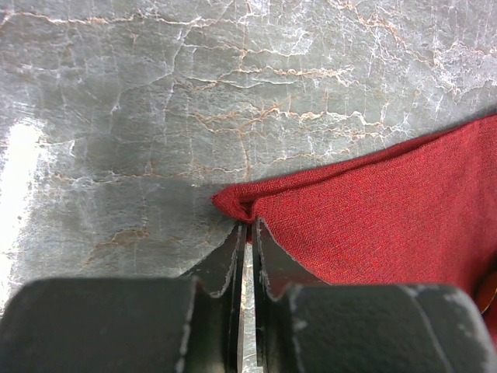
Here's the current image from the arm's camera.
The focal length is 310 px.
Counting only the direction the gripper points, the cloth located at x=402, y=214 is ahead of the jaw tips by 37 millimeters.
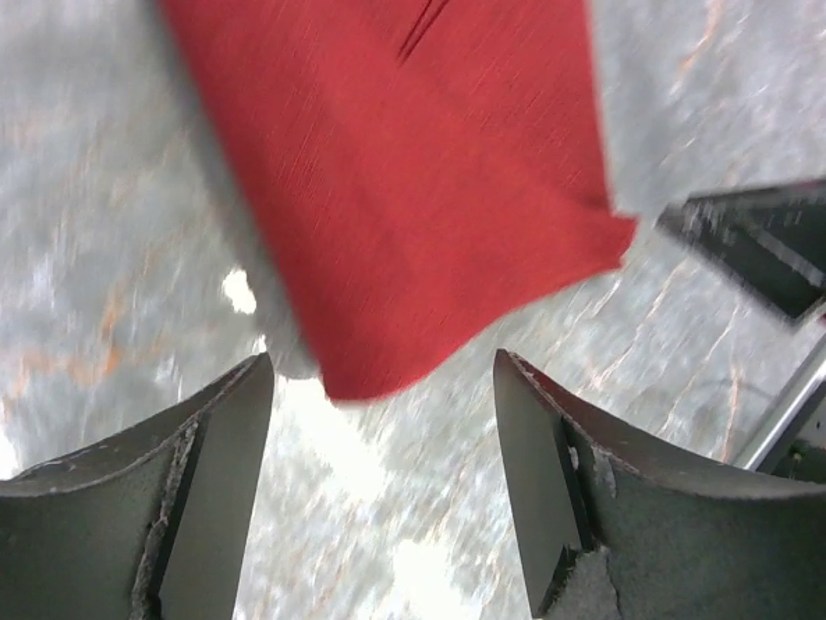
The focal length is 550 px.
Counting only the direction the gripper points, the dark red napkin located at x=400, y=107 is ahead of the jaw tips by 134 millimeters.
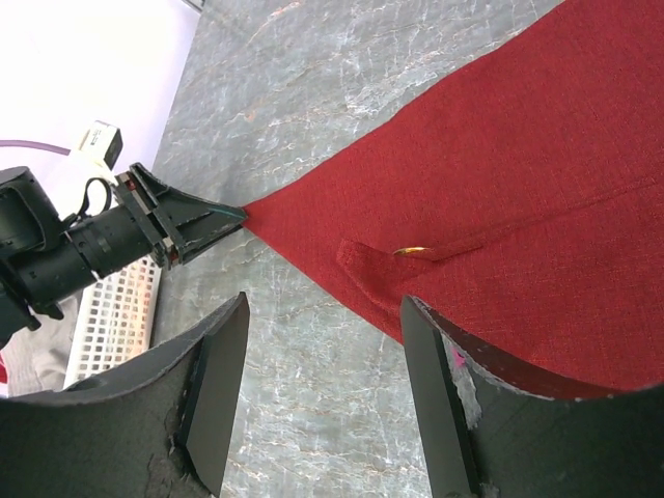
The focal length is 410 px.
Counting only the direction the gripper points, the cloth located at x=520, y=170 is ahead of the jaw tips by 133 millimeters.
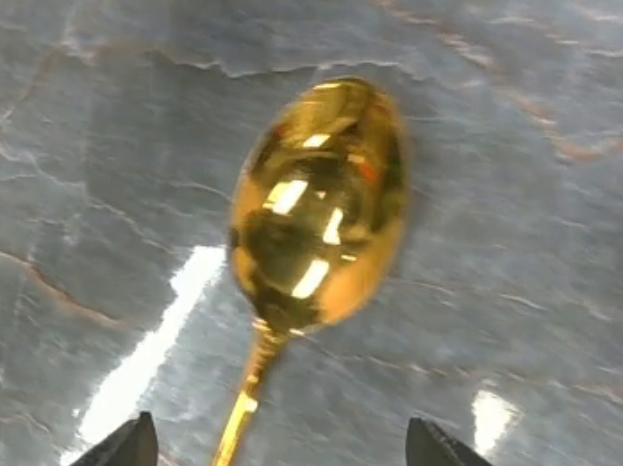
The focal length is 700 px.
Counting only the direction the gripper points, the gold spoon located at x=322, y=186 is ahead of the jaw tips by 44 millimeters.
